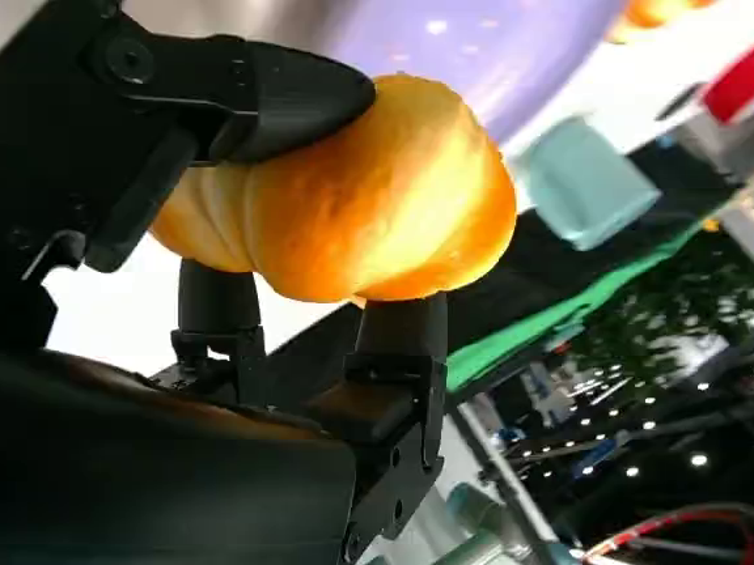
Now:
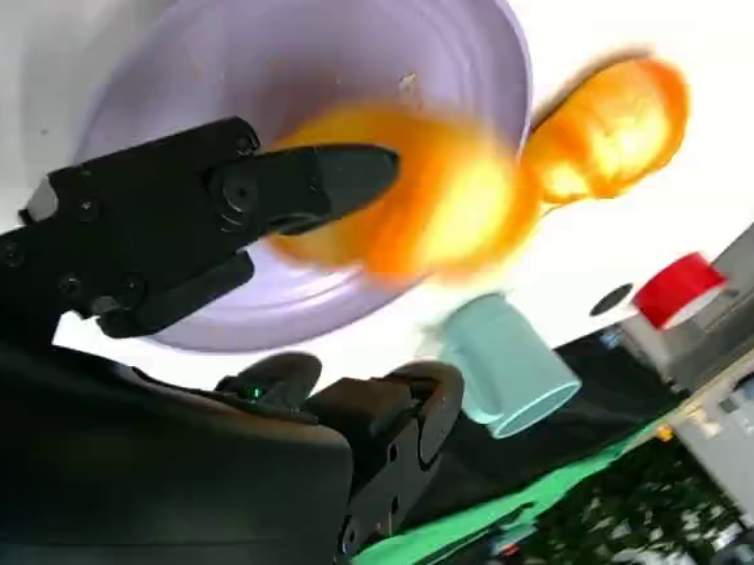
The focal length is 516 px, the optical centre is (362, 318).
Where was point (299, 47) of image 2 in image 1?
out of view
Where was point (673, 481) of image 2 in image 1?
[712, 271]
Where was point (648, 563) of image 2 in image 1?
[683, 346]
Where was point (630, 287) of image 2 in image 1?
[700, 85]
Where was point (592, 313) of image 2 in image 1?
[659, 117]
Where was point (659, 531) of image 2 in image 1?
[695, 318]
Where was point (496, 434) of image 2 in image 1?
[582, 248]
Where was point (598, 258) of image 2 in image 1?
[675, 64]
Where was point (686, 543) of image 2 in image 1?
[721, 325]
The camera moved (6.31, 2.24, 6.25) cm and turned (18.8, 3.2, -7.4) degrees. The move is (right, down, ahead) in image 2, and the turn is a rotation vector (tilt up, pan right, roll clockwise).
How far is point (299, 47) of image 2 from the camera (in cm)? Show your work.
Same point in image 1: out of view, so can't triangulate
Depth ≈ 17.6 cm
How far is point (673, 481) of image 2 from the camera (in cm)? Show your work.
Same point in image 1: (712, 271)
Lens distortion: small
With the camera's turn undone = (712, 271) rotated by (-18.8, -3.2, 7.4) degrees = (676, 486)
Parallax in y = 486 - 481 = 5 px, too small to triangulate
Depth ≈ 329.9 cm
